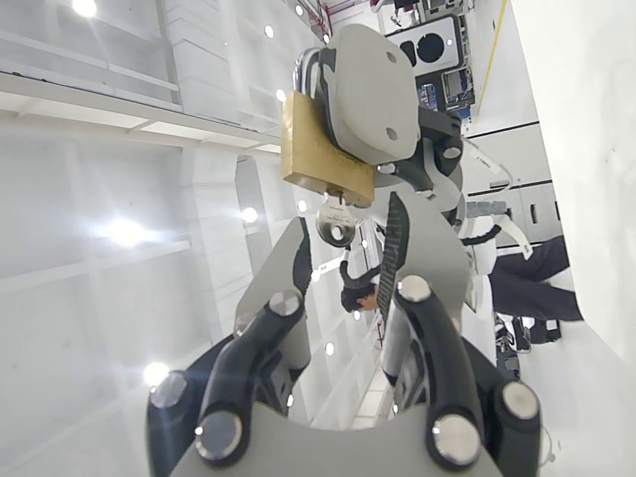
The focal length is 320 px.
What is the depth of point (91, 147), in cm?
283.9
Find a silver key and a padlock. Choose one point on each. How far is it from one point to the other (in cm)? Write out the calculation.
Silver key: at (337, 223), depth ≈ 12.7 cm
Padlock: at (314, 149), depth ≈ 11.6 cm
Difference in the image plane ≈ 2.9 cm
Depth difference = 12.7 - 11.6 = 1.1 cm
Total distance = √(difference in the image plane² + depth difference²) = √(2.9² + 1.1²) = 3.1 cm
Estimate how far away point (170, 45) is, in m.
3.60
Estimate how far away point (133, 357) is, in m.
2.85
